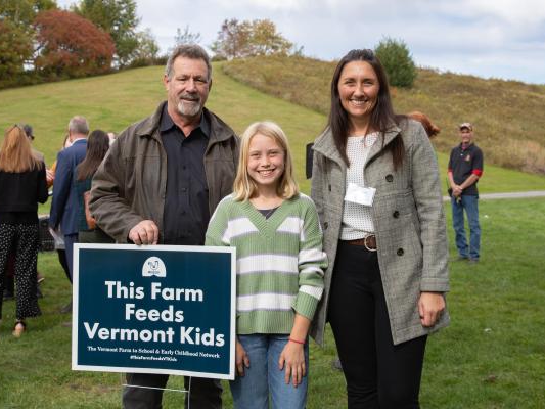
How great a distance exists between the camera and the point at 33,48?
179 feet

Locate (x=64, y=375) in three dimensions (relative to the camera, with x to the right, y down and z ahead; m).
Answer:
(-1.83, 1.51, 5.84)

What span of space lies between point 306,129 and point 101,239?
1275 inches

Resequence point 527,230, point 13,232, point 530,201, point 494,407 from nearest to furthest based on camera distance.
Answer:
1. point 494,407
2. point 13,232
3. point 527,230
4. point 530,201

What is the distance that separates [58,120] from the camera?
3411 centimetres

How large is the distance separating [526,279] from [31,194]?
24.2 feet

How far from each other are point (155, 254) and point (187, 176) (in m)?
0.51

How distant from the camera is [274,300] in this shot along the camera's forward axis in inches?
126

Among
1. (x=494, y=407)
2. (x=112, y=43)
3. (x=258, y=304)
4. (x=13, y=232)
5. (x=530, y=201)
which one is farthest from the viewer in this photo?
(x=112, y=43)

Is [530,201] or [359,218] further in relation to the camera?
[530,201]

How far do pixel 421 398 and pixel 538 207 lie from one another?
1654cm

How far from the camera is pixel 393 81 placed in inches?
2078

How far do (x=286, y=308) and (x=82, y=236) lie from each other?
2491 millimetres

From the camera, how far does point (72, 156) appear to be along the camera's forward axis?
25.5ft

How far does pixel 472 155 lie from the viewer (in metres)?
12.1

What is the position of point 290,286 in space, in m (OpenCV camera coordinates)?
(0.09, 0.40, 3.22)

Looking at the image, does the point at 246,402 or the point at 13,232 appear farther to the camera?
the point at 13,232

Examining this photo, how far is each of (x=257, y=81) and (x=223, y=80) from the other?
2.56 m

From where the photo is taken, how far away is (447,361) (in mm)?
6218

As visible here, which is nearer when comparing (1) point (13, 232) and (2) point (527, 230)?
(1) point (13, 232)

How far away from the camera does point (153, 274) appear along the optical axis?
3.37 meters

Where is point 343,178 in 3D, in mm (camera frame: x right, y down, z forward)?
(353, -130, 3346)

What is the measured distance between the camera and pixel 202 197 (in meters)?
3.64
